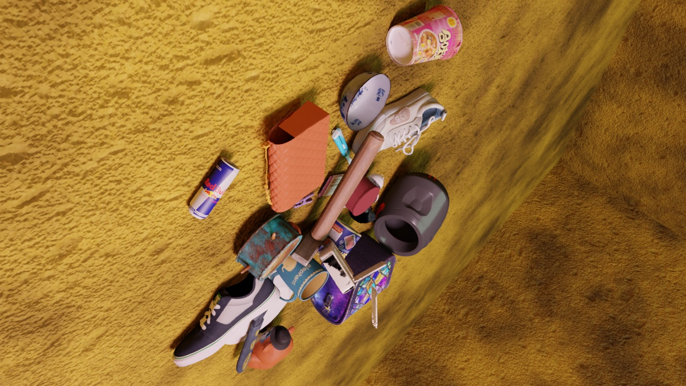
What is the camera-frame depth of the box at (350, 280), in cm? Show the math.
Opposite edges: (373, 239), (373, 326)
Real size parallel to the image plane ≈ 18.6 cm
Apparent size = 326 - 239 = 87 px
Focal length ≈ 490 px
Distance from the camera = focal length · real size / apparent size = 490 · 18.6 / 87 = 104.8 cm
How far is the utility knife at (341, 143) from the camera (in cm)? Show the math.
Opposite edges: (335, 128), (349, 164)
Real size parallel to the image plane ≈ 7.6 cm
Apparent size = √((349 - 335)² + (164 - 128)²) = 39 px
Distance from the camera = focal length · real size / apparent size = 490 · 7.6 / 39 = 95.5 cm
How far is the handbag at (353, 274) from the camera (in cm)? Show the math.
Opposite edges: (373, 238), (373, 326)
Real size parallel to the image plane ≈ 24.0 cm
Apparent size = 326 - 238 = 88 px
Distance from the camera = focal length · real size / apparent size = 490 · 24.0 / 88 = 133.6 cm
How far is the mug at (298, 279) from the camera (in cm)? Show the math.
Opposite edges: (316, 260), (279, 297)
Real size parallel to the image plane ≈ 11.1 cm
Apparent size = √((316 - 279)² + (297 - 260)²) = 52 px
Distance from the camera = focal length · real size / apparent size = 490 · 11.1 / 52 = 104.6 cm
